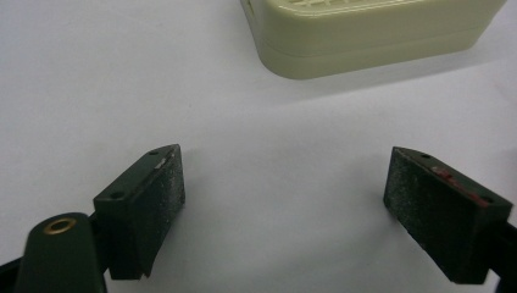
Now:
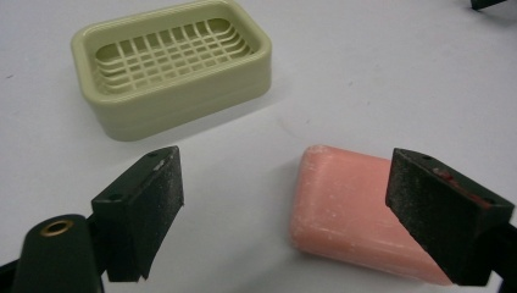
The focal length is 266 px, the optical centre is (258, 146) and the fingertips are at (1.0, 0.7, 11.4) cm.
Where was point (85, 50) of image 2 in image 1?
out of view
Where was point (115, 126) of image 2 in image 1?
[288, 52]
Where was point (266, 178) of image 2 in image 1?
[490, 163]
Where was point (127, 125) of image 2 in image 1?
[304, 54]
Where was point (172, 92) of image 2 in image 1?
[380, 16]
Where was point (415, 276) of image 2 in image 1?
out of view
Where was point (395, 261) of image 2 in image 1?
out of view
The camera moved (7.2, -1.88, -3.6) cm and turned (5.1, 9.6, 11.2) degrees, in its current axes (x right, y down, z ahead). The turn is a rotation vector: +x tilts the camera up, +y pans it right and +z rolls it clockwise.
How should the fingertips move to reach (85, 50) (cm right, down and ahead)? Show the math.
Match in image 1: out of view, so can't triangulate
Estimated depth: about 17.2 cm
Right of the camera = (x - centre x) * depth / focal length = (85 - 258) * 17.2 / 266 = -11.2 cm
Down from the camera = (y - centre y) * depth / focal length = (50 - 146) * 17.2 / 266 = -6.2 cm
Offset = (right, down, depth) - fingertips = (-11.2, -6.2, 17.2) - (1.0, 0.7, 11.4) = (-12.2, -6.9, 5.8) cm
Between the fingers? no
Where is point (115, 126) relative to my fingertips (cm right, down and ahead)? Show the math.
Match in image 1: (288, 52)
Lens distortion: small
With the camera's turn undone = (288, 52) rotated by (-5.1, -9.6, -11.2) degrees = (227, 78)
Parallax in x = 227 - 115 = 112 px
Pixels from centre = 227 - 258 = -31 px
Depth = (focal length * move right - pixels from centre * move ahead) / parallax = (266 * 7.2 - (-31) * (-3.6)) / 112 = (1915.2 - 111.6) / 112 = 1803.6 / 112 = 16.1 cm
Right of the camera = (x - centre x) * depth / focal length = (115 - 258) * 16.1 / 266 = -8.7 cm
Down from the camera = (y - centre y) * depth / focal length = (126 - 146) * 16.1 / 266 = -1.2 cm
Offset = (right, down, depth) - fingertips = (-8.7, -1.2, 16.1) - (1.0, 0.7, 11.4) = (-9.7, -1.9, 4.7) cm
Between the fingers? no
